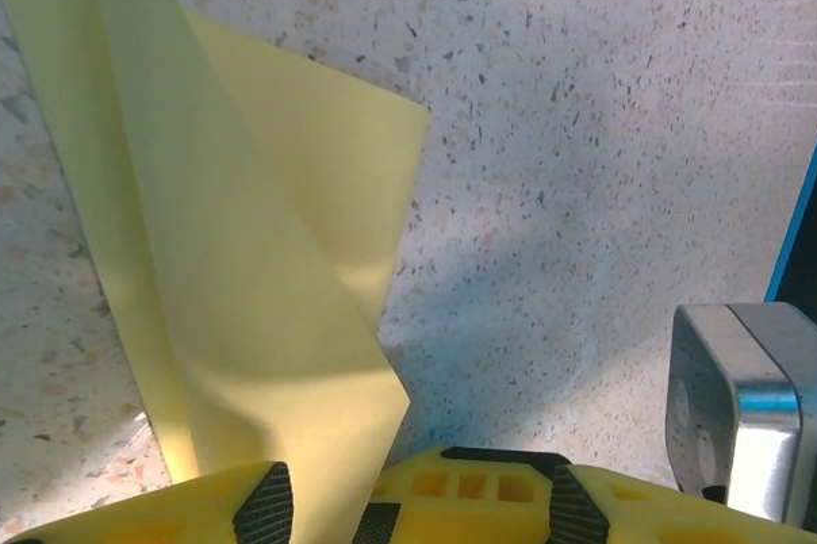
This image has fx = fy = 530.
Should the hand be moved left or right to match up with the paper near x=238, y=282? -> left
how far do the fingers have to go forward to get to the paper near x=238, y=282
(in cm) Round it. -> 2 cm
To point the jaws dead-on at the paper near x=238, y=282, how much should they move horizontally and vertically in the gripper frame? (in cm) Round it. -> left by 3 cm / up by 3 cm
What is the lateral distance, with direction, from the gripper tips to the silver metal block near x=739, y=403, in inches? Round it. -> right by 2 in
